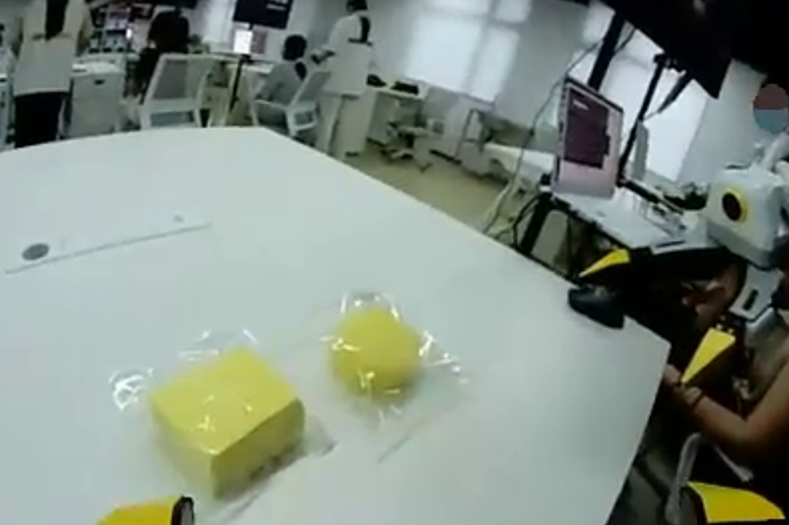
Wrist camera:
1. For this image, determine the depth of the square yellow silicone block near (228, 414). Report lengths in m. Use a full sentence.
The square yellow silicone block near (228, 414) has a depth from the camera of 0.226m.
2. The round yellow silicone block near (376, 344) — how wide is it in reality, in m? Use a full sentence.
The round yellow silicone block near (376, 344) is approximately 0.072m in width.
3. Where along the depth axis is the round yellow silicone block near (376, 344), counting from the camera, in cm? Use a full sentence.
The camera is separated from the round yellow silicone block near (376, 344) by 33.8cm.
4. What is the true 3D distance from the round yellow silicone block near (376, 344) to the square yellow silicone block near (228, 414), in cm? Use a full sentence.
The distance of the round yellow silicone block near (376, 344) from the square yellow silicone block near (228, 414) is about 13.9cm.
